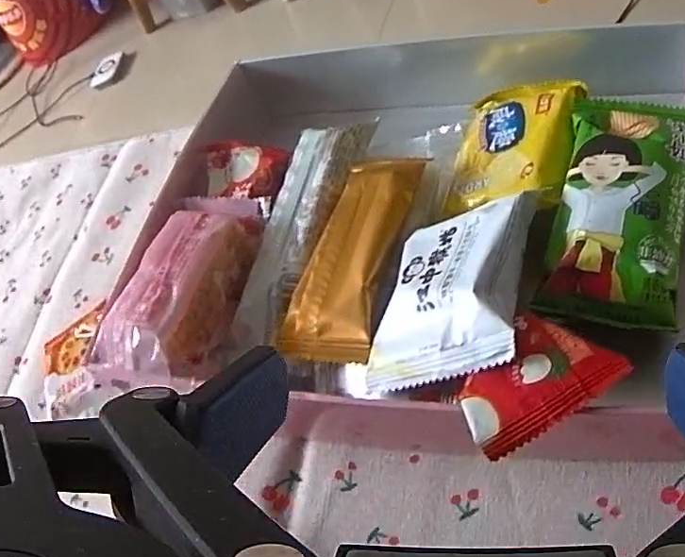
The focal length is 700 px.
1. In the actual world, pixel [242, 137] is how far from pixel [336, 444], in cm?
I get 18.9 cm.
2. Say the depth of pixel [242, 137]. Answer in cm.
Roughly 38.9 cm.
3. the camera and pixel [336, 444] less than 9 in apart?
No
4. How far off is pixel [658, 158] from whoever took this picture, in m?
I'd estimate 0.245 m.
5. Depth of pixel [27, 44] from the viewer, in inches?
Its depth is about 56.3 in.
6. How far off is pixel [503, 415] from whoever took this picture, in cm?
Maybe 20.4 cm.
